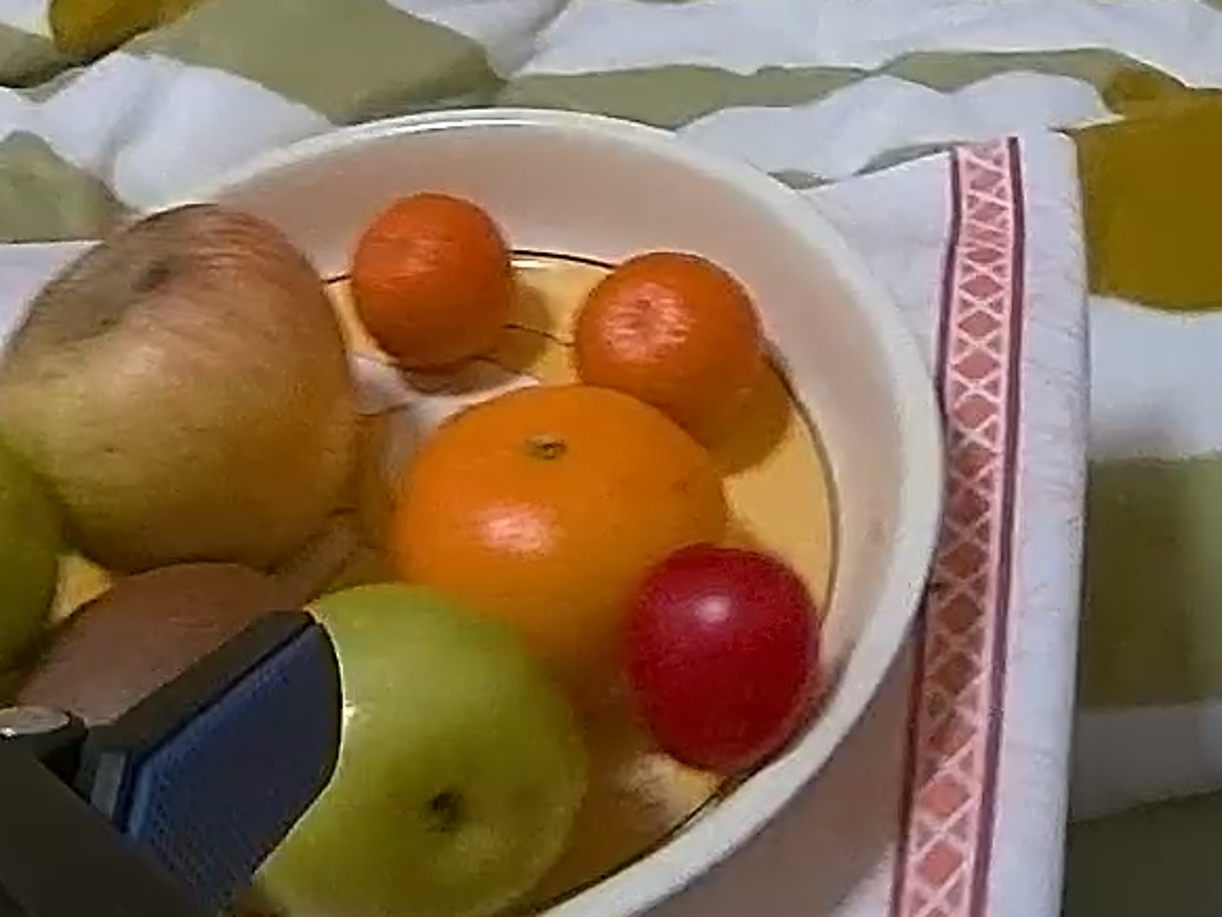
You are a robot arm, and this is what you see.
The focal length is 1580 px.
Question: Would a person carrying the cream bowl near [901, 421] over to the big apple near [181, 390] have to move it toward the right or the left side of the photo?
Answer: left

Question: For a robot that picked up the small red fruit near [722, 625], which way would it carry it to reach the big apple near [181, 390], left or right in the frame?
Answer: left

Question: Where is the small red fruit near [722, 625] vertically in the frame compared to the big apple near [181, 390], up or down?
Answer: down

Question: Image-space vertical direction needed to move the small red fruit near [722, 625] onto the cream bowl near [901, 421]: up or down?
Answer: up

Question: Is the small red fruit near [722, 625] broader than 4.4 cm? Yes or no?
Answer: No.

